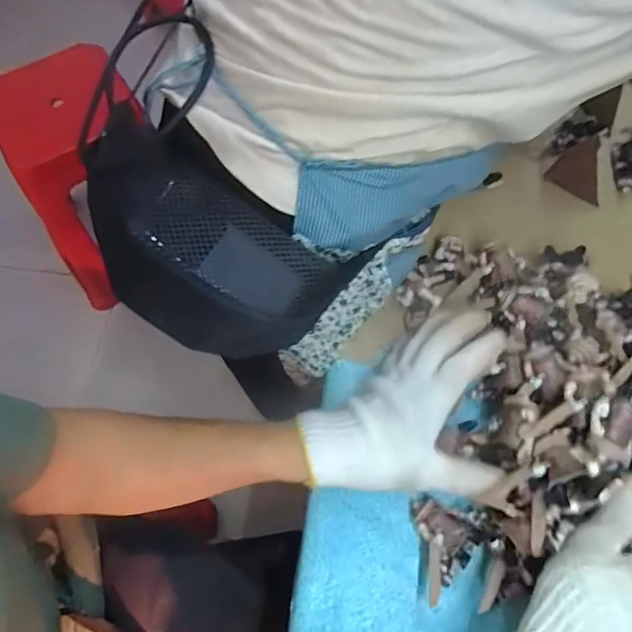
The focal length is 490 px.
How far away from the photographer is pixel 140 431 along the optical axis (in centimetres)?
41.6

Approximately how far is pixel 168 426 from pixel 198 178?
0.210 metres

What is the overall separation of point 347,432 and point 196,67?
296 mm

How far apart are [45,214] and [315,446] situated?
0.936 m

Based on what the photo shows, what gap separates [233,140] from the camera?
33.7 centimetres

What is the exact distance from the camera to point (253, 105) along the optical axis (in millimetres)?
331

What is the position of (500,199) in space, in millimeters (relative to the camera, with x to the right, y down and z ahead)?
(226, -143, 605)

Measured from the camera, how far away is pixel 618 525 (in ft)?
1.146

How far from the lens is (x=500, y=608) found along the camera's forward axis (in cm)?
40.0

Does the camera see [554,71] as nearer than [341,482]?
Yes

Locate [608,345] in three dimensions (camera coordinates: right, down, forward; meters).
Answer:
(0.266, 0.027, 0.448)

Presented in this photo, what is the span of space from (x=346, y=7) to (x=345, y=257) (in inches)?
6.99

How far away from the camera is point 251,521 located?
1.096 meters

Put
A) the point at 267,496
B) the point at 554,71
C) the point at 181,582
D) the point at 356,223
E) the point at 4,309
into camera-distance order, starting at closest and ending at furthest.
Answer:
1. the point at 554,71
2. the point at 356,223
3. the point at 181,582
4. the point at 267,496
5. the point at 4,309

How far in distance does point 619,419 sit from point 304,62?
1.115 feet

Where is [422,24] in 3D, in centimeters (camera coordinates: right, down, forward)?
(6.0, -16.5, 28.0)

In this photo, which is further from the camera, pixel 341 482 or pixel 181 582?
pixel 181 582

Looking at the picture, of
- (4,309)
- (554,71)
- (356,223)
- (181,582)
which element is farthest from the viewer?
(4,309)

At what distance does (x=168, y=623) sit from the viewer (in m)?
0.535

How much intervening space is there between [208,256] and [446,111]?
18.7 centimetres

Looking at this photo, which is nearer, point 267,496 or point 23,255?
point 267,496

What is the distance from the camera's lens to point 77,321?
1358 millimetres

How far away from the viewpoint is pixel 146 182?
355mm
